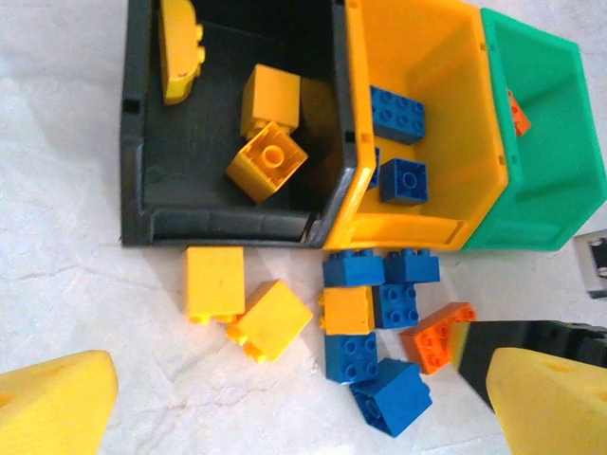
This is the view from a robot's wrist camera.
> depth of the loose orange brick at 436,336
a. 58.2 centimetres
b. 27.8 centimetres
b
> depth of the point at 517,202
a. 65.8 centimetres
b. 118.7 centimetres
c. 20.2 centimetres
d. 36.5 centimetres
d
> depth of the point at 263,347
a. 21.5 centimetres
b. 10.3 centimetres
a
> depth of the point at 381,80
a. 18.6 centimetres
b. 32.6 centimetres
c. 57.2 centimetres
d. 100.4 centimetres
b
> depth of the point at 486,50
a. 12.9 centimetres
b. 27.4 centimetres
b
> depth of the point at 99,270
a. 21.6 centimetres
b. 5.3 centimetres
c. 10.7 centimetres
a
